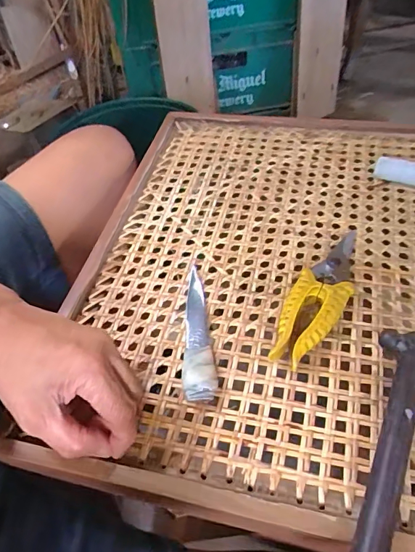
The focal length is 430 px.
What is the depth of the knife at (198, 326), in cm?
37.2
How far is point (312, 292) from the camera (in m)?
0.37
